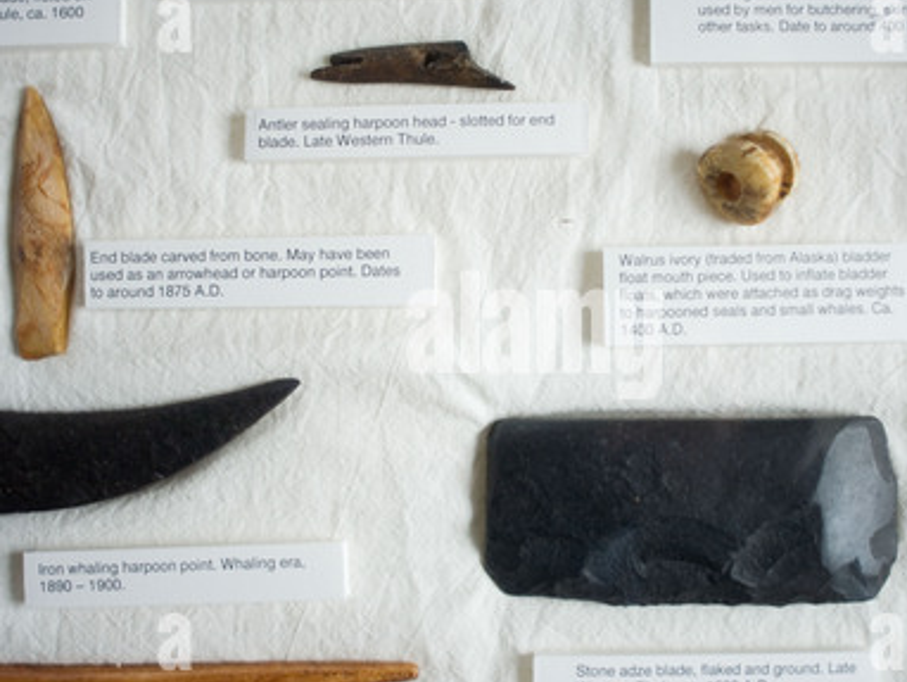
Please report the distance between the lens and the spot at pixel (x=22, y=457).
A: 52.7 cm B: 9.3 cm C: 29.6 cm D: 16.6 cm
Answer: C: 29.6 cm
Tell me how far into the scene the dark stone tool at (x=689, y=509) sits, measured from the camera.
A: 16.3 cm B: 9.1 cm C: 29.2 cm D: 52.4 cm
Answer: C: 29.2 cm
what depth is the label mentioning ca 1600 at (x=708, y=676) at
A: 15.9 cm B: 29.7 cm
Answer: B: 29.7 cm
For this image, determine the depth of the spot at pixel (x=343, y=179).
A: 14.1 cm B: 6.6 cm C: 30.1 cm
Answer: C: 30.1 cm
